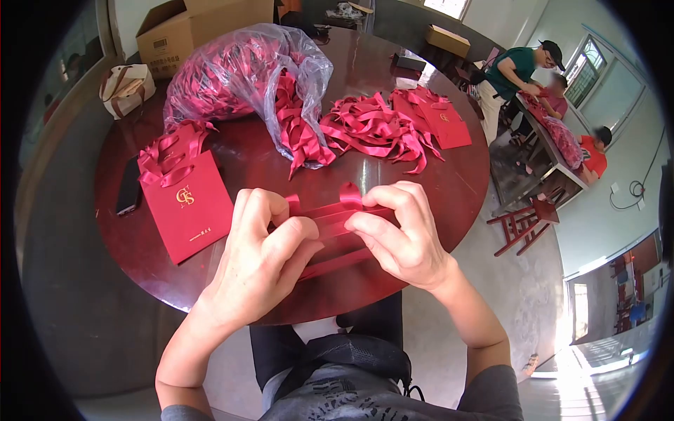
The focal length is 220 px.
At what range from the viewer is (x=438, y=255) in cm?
20.9

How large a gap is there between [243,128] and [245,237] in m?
0.38

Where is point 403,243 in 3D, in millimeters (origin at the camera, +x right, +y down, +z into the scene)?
(48, 25, 176)

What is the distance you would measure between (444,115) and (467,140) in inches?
3.78

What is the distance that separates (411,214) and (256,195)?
0.396 ft

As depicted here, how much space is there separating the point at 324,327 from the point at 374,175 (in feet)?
2.77

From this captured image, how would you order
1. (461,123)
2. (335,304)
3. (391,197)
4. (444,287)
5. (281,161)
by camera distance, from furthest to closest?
1. (461,123)
2. (281,161)
3. (335,304)
4. (444,287)
5. (391,197)

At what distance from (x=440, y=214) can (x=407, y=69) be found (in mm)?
664

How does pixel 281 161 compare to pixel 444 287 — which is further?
pixel 281 161

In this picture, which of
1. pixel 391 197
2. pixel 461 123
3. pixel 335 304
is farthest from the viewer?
pixel 461 123

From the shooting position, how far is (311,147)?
0.37m

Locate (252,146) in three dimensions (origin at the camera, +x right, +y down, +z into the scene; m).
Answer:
(-0.216, -0.154, 0.446)

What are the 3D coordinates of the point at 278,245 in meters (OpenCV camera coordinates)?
(-0.048, 0.023, 0.147)

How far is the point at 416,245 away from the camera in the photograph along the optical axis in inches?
7.01

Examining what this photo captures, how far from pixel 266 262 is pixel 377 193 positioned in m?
0.10

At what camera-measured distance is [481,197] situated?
437mm

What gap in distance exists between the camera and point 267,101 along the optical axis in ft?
1.05

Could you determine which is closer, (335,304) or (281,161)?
(335,304)

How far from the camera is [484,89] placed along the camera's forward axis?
114.3 cm

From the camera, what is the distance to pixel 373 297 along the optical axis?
30.1cm

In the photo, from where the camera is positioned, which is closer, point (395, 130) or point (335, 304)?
point (335, 304)

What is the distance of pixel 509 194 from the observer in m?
1.45

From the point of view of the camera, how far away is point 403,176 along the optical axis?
42.2cm
